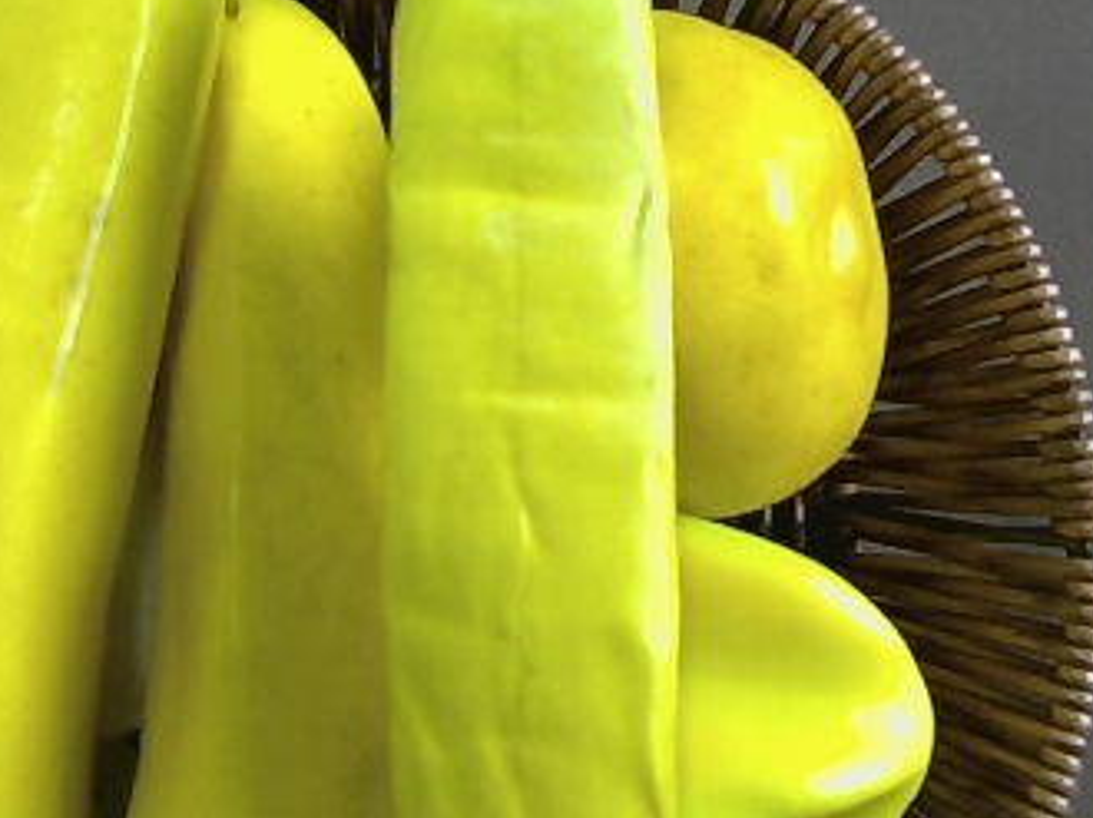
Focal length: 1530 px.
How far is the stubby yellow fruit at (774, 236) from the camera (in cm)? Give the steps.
Real size ≈ 6.7 cm
Edge pixels: (765, 46), (787, 495)
Apparent size = √((787 − 765)² + (495 − 46)²) = 450 px
Distance from the camera = focal length × real size ÷ apparent size = 1530 × 6.7 ÷ 450 = 22.8 cm
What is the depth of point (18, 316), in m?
0.189
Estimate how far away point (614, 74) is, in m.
0.181
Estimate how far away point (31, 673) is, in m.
0.186
